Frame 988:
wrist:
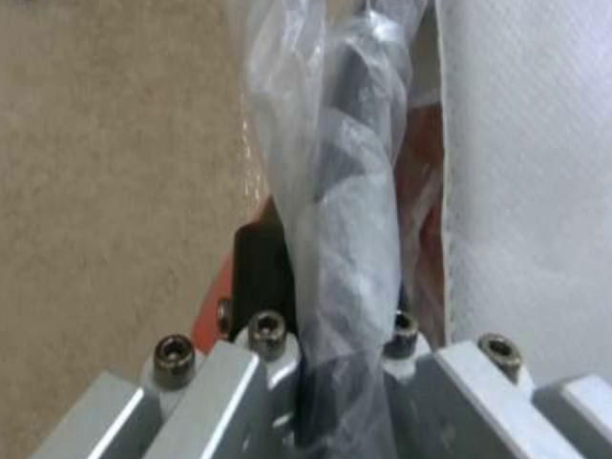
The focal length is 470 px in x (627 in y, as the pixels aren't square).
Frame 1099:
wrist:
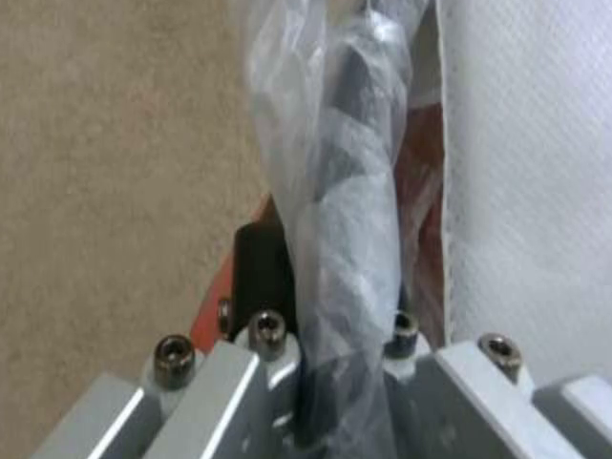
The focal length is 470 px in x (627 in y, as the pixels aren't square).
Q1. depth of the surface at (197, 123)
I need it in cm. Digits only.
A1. 50.6

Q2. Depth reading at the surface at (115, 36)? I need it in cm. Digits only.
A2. 50.5

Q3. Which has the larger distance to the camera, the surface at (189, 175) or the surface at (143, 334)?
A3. surface at (189, 175)

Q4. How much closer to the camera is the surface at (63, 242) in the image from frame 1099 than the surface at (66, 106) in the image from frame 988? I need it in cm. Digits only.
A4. 6.4

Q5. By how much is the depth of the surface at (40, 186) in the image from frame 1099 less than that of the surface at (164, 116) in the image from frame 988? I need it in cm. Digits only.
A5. 8.9

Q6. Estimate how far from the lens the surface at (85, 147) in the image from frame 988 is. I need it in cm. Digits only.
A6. 47.1

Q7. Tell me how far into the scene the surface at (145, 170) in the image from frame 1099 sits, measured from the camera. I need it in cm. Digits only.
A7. 46.7

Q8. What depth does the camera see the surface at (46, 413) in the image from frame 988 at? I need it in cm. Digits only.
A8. 38.4

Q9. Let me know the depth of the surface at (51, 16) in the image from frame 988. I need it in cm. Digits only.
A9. 50.8

